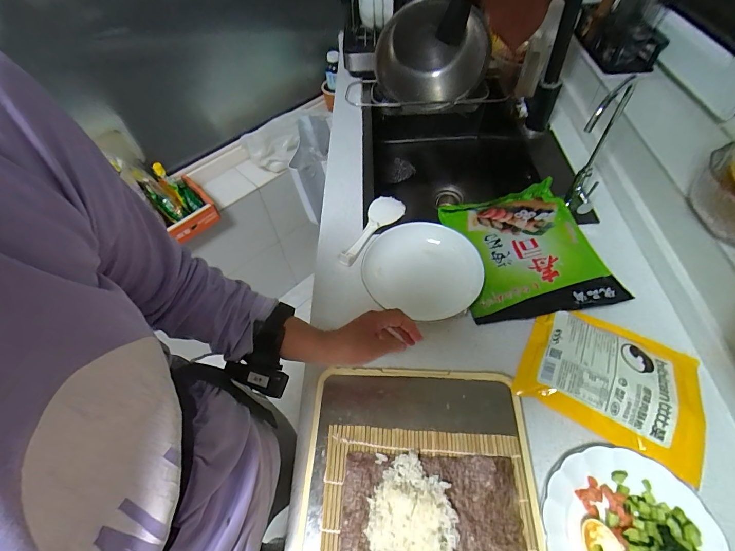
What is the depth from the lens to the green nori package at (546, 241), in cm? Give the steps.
Opposite edges: (474, 322), (621, 283)
Real size across the view ≈ 27.2 cm
Size in the image = √((621 - 474)² + (322 - 283)²) = 152 px
Focal length ≈ 350 px
Distance = focal length · real size / size in the image = 350 · 27.2 / 152 = 62.6 cm
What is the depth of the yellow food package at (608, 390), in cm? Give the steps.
Opposite edges: (527, 339), (706, 434)
Real size across the view ≈ 28.3 cm
Size in the image = √((706 - 527)² + (434 - 339)²) = 203 px
Distance = focal length · real size / size in the image = 350 · 28.3 / 203 = 48.8 cm
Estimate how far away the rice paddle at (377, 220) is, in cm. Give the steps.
Opposite edges: (339, 260), (401, 201)
Real size across the view ≈ 16.5 cm
Size in the image = √((401 - 339)² + (260 - 201)²) = 86 px
Distance = focal length · real size / size in the image = 350 · 16.5 / 86 = 67.2 cm
